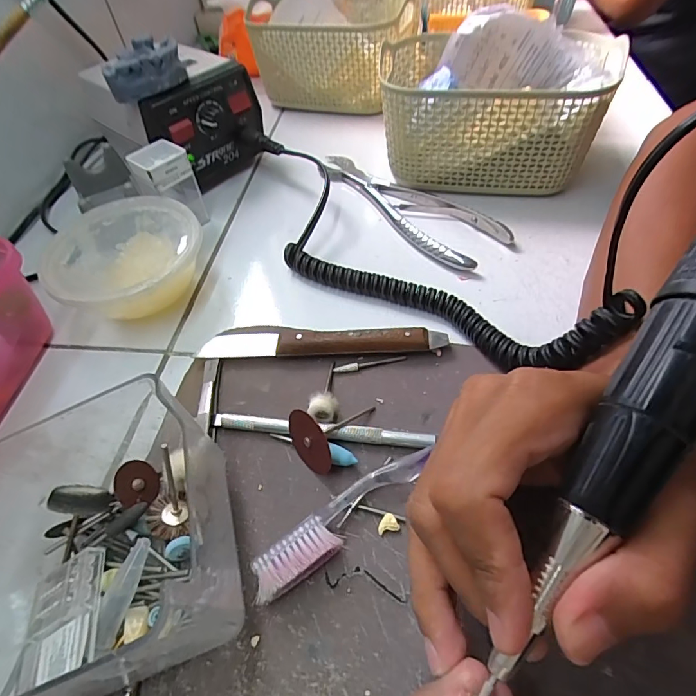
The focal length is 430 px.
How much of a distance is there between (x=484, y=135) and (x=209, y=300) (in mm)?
233

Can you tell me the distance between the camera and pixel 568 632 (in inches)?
4.45

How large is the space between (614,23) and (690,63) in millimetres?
235

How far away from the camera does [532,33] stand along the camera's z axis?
34.3 cm

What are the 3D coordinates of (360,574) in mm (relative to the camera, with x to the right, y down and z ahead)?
(5, 99, 188)

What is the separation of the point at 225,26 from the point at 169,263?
17.89 inches

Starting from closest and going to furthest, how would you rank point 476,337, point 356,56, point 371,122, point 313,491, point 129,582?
point 129,582 → point 313,491 → point 476,337 → point 356,56 → point 371,122

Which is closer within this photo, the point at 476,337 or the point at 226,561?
the point at 226,561

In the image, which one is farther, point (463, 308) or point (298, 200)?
point (298, 200)

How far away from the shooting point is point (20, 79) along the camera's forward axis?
0.43m

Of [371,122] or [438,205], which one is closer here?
[438,205]

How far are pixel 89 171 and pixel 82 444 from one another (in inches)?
11.94

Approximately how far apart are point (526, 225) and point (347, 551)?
0.27 metres

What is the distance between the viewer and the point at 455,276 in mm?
305

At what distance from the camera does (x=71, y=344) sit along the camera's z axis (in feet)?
0.96

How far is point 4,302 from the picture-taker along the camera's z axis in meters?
0.26

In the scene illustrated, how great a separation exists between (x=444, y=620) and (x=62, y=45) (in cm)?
56.0

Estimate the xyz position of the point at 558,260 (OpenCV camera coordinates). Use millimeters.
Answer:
(150, -62, 306)

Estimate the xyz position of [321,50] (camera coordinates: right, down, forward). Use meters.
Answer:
(-0.026, -0.287, 0.414)

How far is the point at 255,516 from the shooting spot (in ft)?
0.69

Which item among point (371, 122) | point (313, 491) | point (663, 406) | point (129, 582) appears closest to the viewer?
point (663, 406)

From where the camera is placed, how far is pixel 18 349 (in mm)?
272

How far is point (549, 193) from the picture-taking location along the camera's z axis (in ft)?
1.13
